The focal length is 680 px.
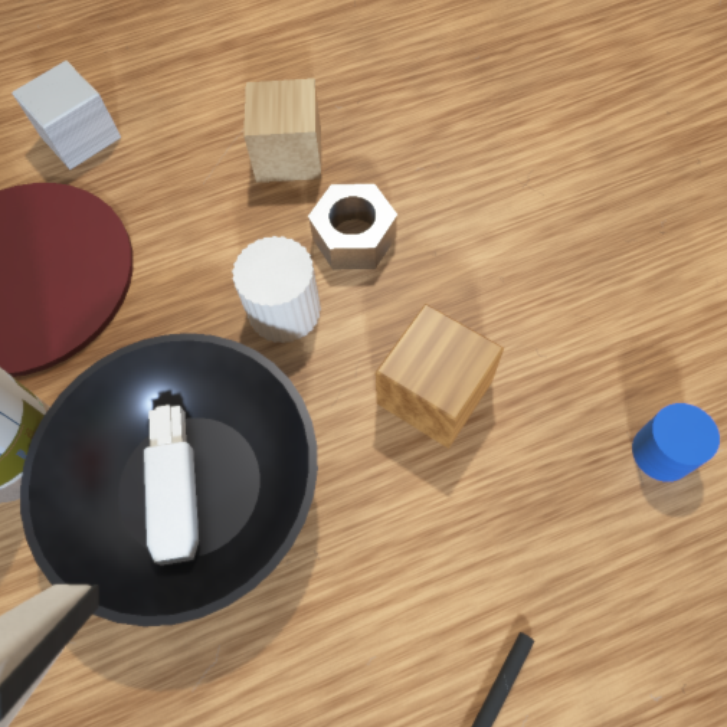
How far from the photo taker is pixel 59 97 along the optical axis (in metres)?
0.304

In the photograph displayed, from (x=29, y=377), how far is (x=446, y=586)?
18.5cm

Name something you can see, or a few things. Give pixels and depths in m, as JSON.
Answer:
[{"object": "nut", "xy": [353, 209], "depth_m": 0.299}, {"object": "bowl", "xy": [232, 475], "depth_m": 0.256}, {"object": "cap", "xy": [278, 288], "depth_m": 0.256}, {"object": "coaster", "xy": [38, 274], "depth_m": 0.296}, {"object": "cylinder", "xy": [675, 442], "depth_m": 0.236}, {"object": "block", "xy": [436, 375], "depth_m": 0.238}]

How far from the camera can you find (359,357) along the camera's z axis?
0.914ft

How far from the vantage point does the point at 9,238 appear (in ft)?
0.997

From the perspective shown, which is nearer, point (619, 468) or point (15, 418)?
point (15, 418)

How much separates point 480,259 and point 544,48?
131 millimetres

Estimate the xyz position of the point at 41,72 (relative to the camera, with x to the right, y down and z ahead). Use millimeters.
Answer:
(-166, -150, 351)

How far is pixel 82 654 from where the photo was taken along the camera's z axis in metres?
0.236

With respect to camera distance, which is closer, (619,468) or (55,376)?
(619,468)

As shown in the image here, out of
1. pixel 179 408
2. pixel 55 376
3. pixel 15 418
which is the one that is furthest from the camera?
pixel 55 376

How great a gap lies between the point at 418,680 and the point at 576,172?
225mm

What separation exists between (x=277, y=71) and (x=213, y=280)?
12.4 cm

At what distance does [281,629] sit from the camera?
0.778ft

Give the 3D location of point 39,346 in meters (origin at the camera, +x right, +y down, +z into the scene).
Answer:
(-0.133, -0.007, 0.281)

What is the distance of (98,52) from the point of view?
35.5cm

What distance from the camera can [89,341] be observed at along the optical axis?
0.934ft

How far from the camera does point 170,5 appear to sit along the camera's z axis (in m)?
0.368
